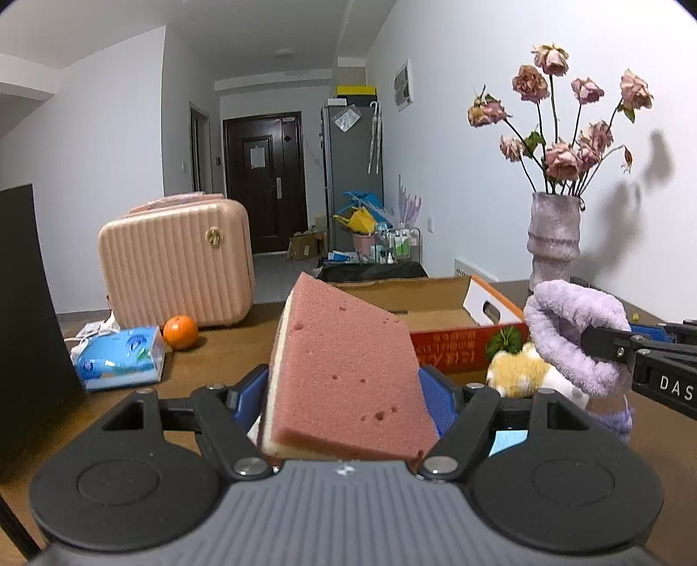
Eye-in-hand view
- In terms of distance from the camera, does the point at [277, 426] exceed the point at [377, 214]? Reply YES or NO.
- NO
- Compare the depth of the point at [85, 304] and the point at [137, 95]. Which is farther? Tell me briefly.
- The point at [85, 304] is further away.
- Which is more close to camera, the point at [371, 13] or the point at [437, 58]? Tell me briefly.
- Closer: the point at [437, 58]
- From this vantage point, how far off is the point at [219, 28]? Tell me briefly.
- About 2.21 m from the camera.
